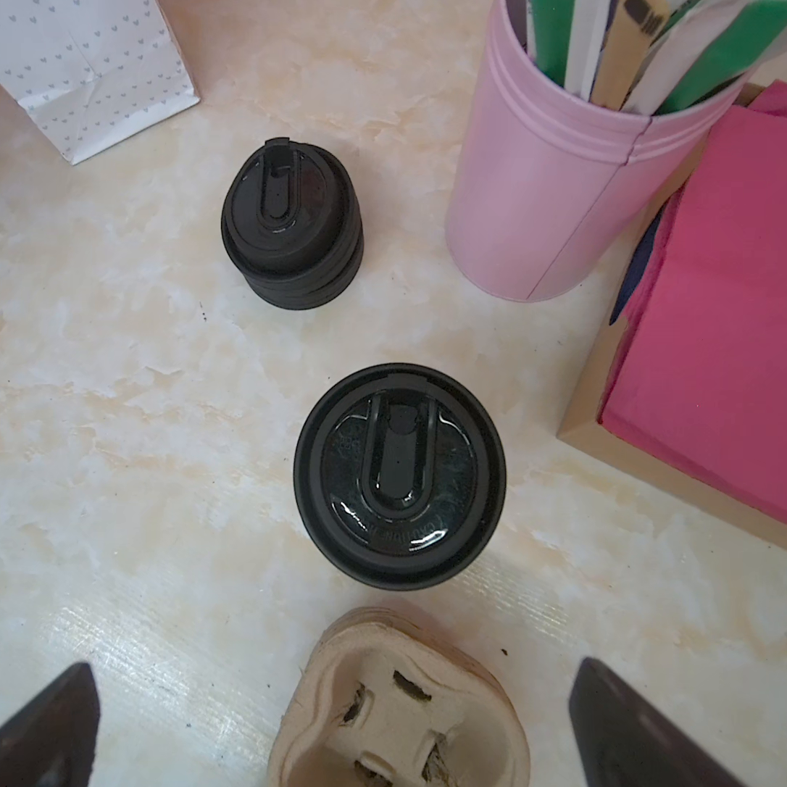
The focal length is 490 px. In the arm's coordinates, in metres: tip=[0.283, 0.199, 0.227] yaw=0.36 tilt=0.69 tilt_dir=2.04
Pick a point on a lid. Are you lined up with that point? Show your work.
Lid: at (400, 453)
Where the gripper would land if it went straight down: (360, 585)
Offset right in the picture: about 0.020 m
Offset up in the picture: about 0.059 m
Picture right, in the arm's axes = (cos(yaw), sin(yaw)) = (cos(0.36), sin(0.36)) = (0.936, 0.352)
Picture up, in the arm's axes = (-sin(yaw), cos(yaw)) = (-0.352, 0.936)
Move = offset right * picture right + offset up * picture up = 0.020 * (0.936, 0.352) + 0.059 * (-0.352, 0.936) = (-0.002, 0.062) m
Target = tip + move = (0.283, 0.199) + (-0.002, 0.062) = (0.281, 0.261) m
Distance to move = sqrt((-0.002)^2 + 0.062^2) = 0.062 m
Lined up (within 0.02 m)? 0.062 >= 0.02, so no
